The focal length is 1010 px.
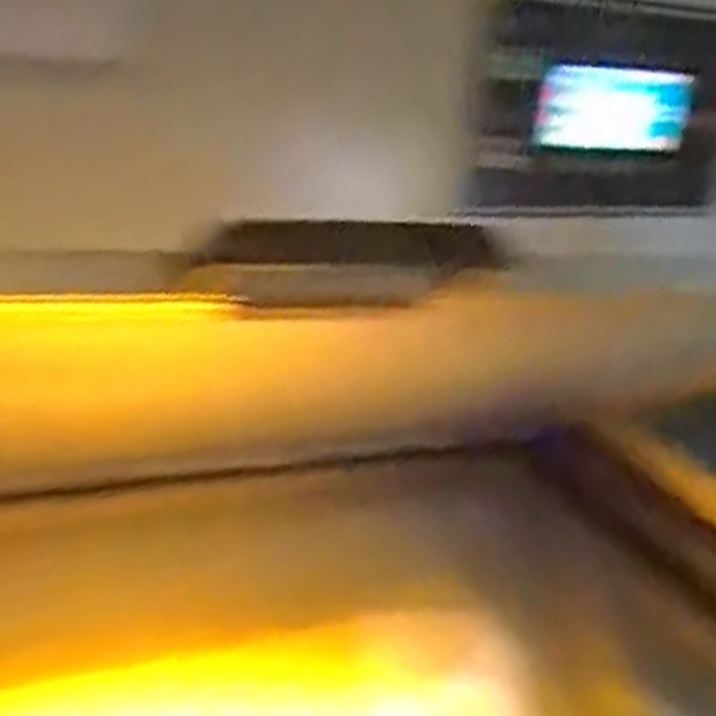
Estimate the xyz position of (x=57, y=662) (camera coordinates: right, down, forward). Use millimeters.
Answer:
(-413, 418, 1372)

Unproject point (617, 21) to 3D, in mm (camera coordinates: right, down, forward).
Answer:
(289, -375, 1135)

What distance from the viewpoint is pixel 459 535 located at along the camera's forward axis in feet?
4.970

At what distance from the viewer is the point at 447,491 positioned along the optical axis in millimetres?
1499

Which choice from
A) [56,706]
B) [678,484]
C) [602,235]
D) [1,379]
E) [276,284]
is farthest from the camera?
[678,484]

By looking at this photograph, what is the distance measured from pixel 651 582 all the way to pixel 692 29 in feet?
2.540

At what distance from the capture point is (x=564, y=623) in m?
1.517

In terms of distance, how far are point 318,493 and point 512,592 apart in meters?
0.335

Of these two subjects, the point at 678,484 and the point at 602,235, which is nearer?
the point at 602,235

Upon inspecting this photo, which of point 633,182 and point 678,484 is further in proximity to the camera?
point 678,484

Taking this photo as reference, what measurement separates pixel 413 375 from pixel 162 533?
1.376 feet

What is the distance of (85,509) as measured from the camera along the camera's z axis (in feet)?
4.453

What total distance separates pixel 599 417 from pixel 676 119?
0.447 metres

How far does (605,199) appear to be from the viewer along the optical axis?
4.241 feet

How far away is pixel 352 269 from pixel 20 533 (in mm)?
919

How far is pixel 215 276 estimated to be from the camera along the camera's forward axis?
1.831ft

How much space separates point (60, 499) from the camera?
4.437 ft

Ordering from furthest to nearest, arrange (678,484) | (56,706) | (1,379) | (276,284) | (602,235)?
(678,484), (602,235), (56,706), (1,379), (276,284)

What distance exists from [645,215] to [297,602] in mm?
737

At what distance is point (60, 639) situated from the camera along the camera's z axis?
4.516ft

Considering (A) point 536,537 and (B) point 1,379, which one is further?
(A) point 536,537

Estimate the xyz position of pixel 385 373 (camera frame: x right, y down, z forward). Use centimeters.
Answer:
(3.7, 2.1, 138.9)

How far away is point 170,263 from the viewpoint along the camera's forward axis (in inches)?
23.25
